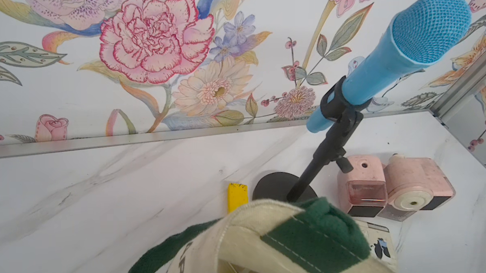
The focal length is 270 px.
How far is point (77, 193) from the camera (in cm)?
38.5
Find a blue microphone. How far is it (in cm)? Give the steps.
Location: (424, 30)
Edge pixels: (389, 25), (418, 69)
Apparent size = √((418 − 389)² + (69 − 25)²) = 53 px
Actual size ≈ 4.0 cm
Distance from the camera = focal length × actual size ÷ apparent size = 270 × 4.0 ÷ 53 = 20.4 cm
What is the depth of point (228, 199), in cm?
41.3
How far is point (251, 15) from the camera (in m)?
0.388
